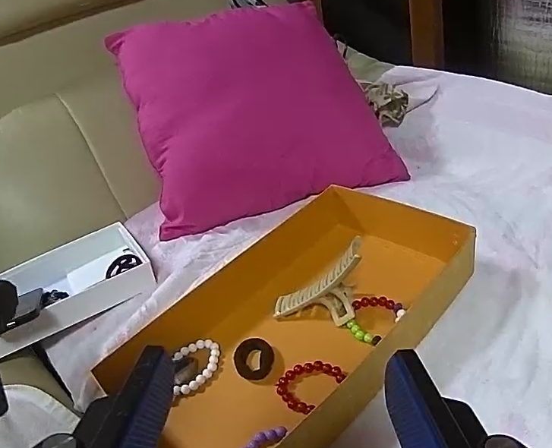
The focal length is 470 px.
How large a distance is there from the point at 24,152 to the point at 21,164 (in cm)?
2.0

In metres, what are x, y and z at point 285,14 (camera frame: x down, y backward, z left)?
(-0.364, -0.754, -0.016)

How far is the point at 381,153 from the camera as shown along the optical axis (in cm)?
71.5

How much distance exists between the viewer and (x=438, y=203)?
62.7 centimetres

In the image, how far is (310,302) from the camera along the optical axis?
46.0cm

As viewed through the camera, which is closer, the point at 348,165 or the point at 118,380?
the point at 118,380

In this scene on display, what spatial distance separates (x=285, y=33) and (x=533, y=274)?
1.720ft

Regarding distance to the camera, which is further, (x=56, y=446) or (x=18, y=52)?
(x=18, y=52)

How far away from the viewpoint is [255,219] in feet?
2.200

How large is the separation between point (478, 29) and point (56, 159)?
1068 millimetres

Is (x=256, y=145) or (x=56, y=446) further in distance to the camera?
(x=256, y=145)

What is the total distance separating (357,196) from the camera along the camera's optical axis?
554 millimetres

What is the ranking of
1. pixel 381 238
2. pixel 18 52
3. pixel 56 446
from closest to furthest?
pixel 56 446 → pixel 381 238 → pixel 18 52

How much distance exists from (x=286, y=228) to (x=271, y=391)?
0.648 feet

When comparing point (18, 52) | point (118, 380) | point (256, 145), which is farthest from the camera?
point (18, 52)

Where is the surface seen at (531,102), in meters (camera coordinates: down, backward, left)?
(-0.224, -0.746, -0.469)

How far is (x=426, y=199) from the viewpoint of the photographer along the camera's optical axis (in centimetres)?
64.4

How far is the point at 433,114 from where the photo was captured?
30.84 inches

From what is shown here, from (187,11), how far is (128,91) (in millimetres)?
345

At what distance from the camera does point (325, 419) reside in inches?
13.20

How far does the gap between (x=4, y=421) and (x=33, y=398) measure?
46 mm

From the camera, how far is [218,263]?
59.6 cm

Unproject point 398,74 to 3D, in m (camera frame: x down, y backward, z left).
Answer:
(-0.312, -0.911, -0.254)
